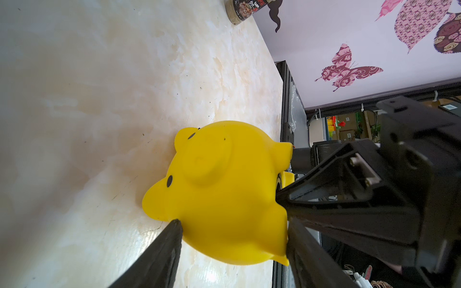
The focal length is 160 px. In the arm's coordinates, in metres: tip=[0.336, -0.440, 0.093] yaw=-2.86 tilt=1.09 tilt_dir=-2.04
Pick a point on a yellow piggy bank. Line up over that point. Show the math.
Yellow piggy bank: pixel (219, 174)
Spot straight below the gripper: (231, 229)
Error right in the picture ≈ -0.004 m
Error up in the picture ≈ 0.029 m
Picture right, in the arm's axes = (cos(yaw), sin(yaw)) = (cos(-2.86), sin(-2.86)) = (-0.961, -0.278)
Picture up, in the arm's axes = (-sin(yaw), cos(yaw)) = (0.278, -0.961)
Move = error right · picture right + error up · picture up = -0.004 · (-0.961, -0.278) + 0.029 · (0.278, -0.961) = (0.012, -0.027) m
Target = tip + move = (0.336, -0.440) + (0.012, -0.027) = (0.348, -0.467) m
Length of the move = √(0.012² + (-0.027)²) = 0.030 m
Lined up before the move (within 0.02 m)? 0.030 ≥ 0.02, so no
